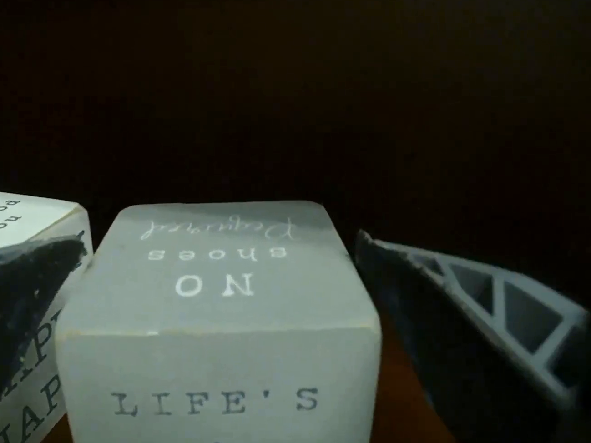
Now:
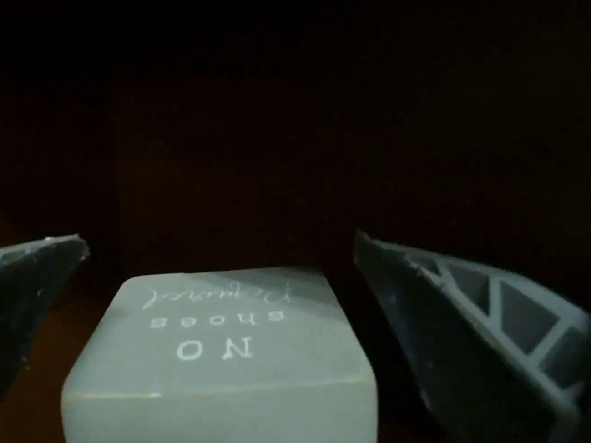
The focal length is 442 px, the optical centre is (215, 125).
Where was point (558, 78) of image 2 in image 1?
out of view
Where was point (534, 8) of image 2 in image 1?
out of view
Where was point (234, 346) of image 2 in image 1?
moved
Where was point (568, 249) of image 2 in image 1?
[114, 65]
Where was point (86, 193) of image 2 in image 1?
out of view
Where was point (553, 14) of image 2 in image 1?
out of view
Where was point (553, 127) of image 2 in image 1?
out of view
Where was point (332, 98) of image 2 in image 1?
out of view
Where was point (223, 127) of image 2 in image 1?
out of view
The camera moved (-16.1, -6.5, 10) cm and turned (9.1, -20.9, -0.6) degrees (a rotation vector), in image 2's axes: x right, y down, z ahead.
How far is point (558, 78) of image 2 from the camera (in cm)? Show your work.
Match in image 1: out of view, so can't triangulate
Estimated depth ≈ 23.4 cm
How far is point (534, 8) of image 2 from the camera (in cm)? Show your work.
Match in image 1: out of view, so can't triangulate
Estimated depth ≈ 24.0 cm
